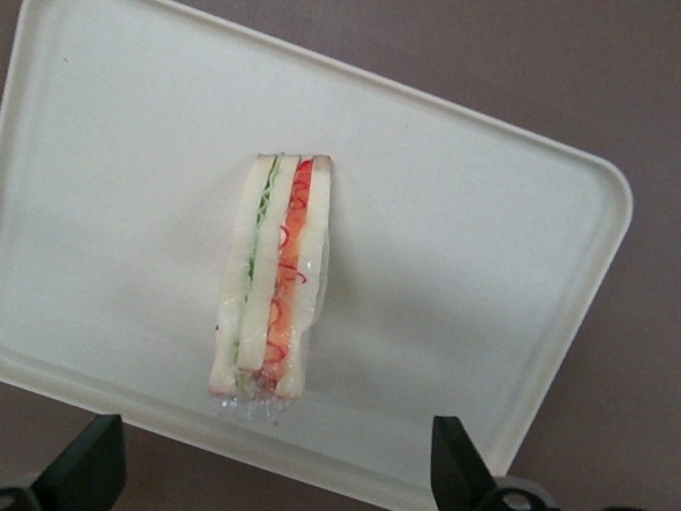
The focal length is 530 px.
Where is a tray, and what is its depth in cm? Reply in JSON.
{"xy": [453, 264], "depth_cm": 32.7}
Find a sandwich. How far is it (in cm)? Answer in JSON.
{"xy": [273, 284], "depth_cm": 27.5}
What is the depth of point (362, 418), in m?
0.353
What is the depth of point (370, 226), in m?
0.324
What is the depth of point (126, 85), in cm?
31.2
